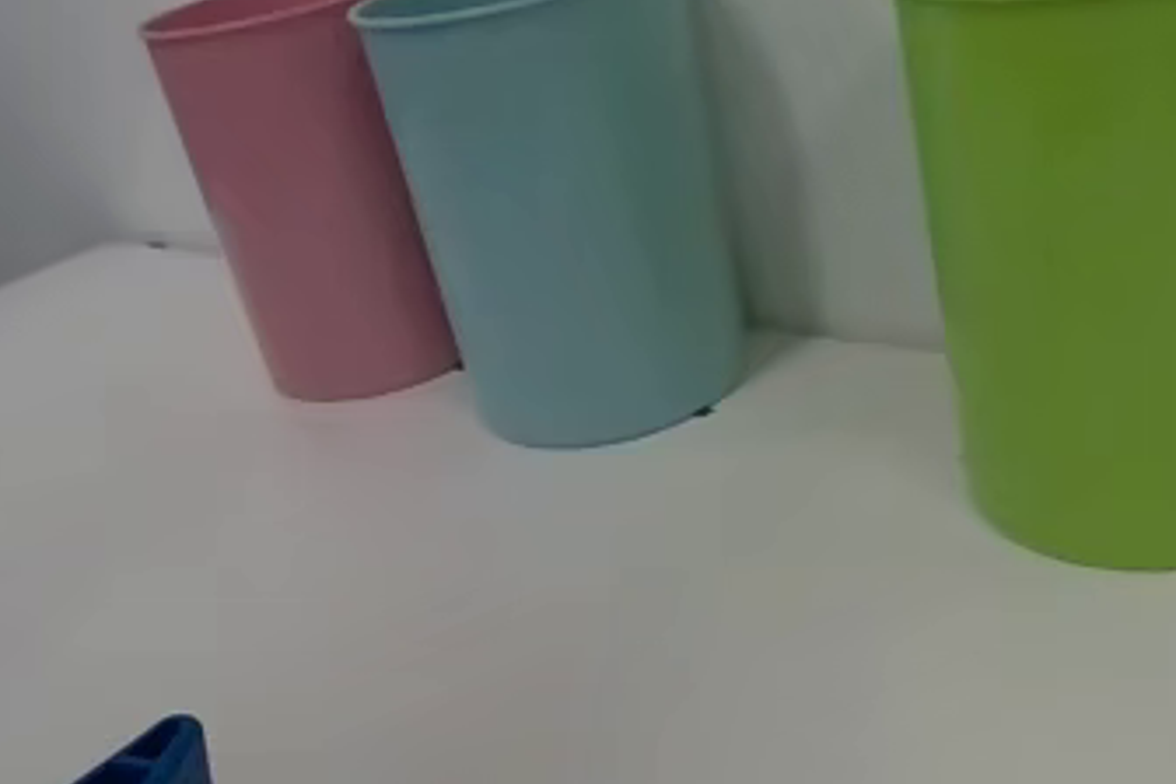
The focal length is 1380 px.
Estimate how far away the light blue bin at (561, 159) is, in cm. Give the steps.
True span ≈ 14.0 cm
Edges: (426, 232), (712, 161)
Span in the image = √((712 − 426)² + (232 − 161)²) = 295 px
Depth = focal length × true span ÷ span in the image = 1380 × 14.0 ÷ 295 = 65.5 cm
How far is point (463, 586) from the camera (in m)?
0.590
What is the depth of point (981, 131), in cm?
44.3
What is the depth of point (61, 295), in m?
1.041
